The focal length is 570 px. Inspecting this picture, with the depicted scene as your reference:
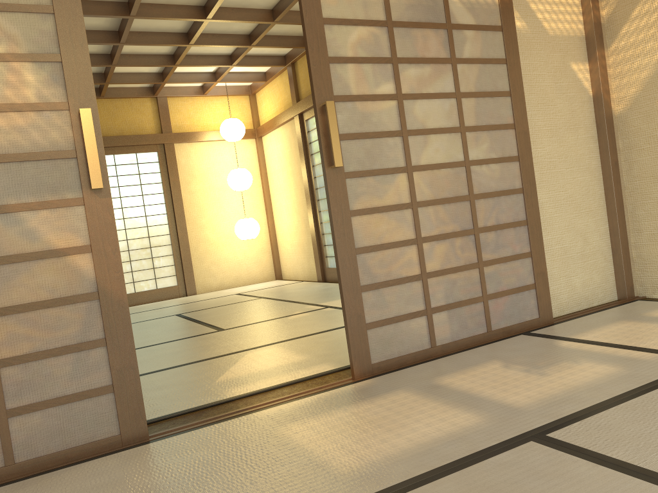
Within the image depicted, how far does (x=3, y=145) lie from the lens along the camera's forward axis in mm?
2040

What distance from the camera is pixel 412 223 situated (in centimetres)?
284

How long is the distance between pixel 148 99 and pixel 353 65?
6180 mm

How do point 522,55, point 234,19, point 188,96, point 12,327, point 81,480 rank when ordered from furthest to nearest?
point 188,96 > point 234,19 > point 522,55 > point 12,327 > point 81,480

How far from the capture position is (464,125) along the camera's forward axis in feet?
9.84

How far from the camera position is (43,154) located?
6.87 ft

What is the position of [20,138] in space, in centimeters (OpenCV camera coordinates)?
(-112, -39, 206)

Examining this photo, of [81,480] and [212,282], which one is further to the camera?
[212,282]

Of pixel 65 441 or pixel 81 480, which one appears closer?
pixel 81 480

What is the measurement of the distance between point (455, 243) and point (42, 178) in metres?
1.93

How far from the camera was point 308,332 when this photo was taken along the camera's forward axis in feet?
13.1

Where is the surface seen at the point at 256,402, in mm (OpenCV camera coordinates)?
(-325, 696, 2536)

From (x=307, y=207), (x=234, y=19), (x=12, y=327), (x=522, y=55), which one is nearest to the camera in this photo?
(x=12, y=327)

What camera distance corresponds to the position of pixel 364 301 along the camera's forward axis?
2.70 meters

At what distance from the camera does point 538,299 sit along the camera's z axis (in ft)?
10.5

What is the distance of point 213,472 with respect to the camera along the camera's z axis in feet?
5.95

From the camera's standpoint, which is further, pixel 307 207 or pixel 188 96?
pixel 188 96

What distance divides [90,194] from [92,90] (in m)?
0.40

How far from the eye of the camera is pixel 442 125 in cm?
294

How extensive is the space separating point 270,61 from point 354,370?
5.72 m

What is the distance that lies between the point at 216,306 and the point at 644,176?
447cm

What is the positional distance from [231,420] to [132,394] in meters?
0.40

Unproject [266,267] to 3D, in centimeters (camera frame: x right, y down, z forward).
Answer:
(-97, 33, 887)
